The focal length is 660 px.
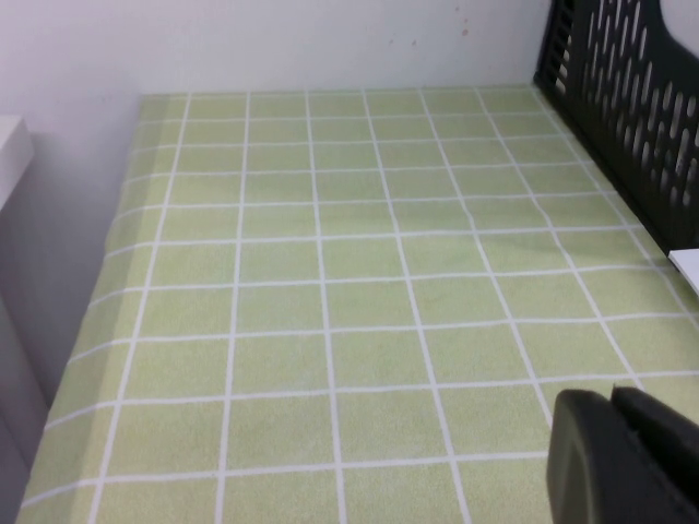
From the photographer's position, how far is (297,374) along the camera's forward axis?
321mm

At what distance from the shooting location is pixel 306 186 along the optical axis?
1.496 feet

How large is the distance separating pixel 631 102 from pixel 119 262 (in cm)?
33.9

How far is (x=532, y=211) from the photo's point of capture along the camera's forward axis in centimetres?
43.6

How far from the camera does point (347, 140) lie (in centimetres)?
50.9

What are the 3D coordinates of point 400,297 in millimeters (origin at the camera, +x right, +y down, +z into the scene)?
(27, 16, 367)

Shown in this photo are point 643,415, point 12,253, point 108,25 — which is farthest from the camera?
point 12,253

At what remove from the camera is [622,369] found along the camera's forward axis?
1.079 feet

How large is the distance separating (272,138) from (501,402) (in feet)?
0.943

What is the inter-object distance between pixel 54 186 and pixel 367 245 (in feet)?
1.183

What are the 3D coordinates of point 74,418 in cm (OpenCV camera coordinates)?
(-12.3, 6.7, 29.8)

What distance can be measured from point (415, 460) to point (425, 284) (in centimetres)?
11.8

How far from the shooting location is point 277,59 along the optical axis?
0.562 m

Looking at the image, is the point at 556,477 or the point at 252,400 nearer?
the point at 556,477

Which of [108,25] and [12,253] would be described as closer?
[108,25]

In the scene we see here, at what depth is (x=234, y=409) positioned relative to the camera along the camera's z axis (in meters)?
0.303

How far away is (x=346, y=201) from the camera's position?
442mm

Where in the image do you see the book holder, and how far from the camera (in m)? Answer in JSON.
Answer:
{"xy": [623, 98], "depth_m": 0.448}
